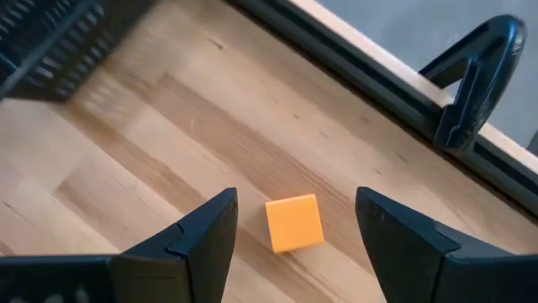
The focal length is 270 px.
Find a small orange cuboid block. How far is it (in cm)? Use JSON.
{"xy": [294, 220], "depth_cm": 15.9}
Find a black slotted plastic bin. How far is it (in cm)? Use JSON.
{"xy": [60, 34], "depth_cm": 15.3}
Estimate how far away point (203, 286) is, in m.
0.070
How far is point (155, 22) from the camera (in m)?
0.206
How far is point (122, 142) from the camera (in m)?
0.192
